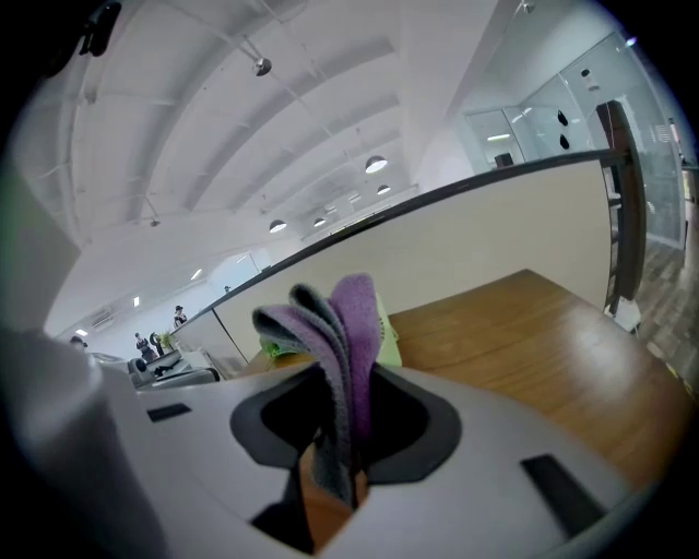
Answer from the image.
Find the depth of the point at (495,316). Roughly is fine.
About 27 centimetres

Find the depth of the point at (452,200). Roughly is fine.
About 34 centimetres

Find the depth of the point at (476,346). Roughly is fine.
About 24 centimetres

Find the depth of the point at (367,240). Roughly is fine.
About 43 centimetres

